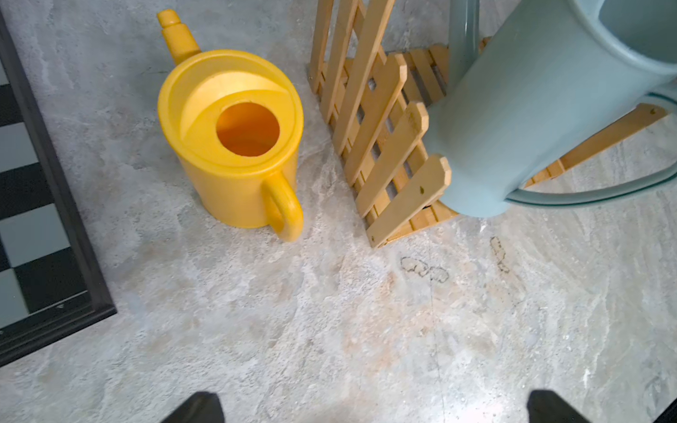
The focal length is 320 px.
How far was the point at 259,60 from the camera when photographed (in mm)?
250

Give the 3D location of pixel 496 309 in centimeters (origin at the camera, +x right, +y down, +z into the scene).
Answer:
(18.6, 10.7, 34.9)

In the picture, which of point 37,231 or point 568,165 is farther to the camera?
point 568,165

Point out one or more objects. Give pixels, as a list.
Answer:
- yellow container (232, 145)

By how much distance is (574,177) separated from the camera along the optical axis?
427 millimetres

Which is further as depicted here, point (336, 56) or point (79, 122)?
point (79, 122)

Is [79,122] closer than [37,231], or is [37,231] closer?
[37,231]

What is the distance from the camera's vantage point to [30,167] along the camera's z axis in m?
0.280

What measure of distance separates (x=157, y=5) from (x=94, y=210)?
22.9cm

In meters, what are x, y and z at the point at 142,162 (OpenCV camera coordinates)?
(-0.187, -0.044, 0.334)

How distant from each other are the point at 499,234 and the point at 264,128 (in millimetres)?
300

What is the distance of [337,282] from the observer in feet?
1.077

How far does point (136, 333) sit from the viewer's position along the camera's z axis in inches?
11.34

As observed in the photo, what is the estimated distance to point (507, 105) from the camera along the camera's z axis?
24.3cm

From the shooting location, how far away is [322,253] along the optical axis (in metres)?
0.335

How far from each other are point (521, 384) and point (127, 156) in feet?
1.525

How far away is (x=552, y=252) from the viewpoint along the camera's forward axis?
38.5 cm

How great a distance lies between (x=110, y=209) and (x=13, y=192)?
0.060 m
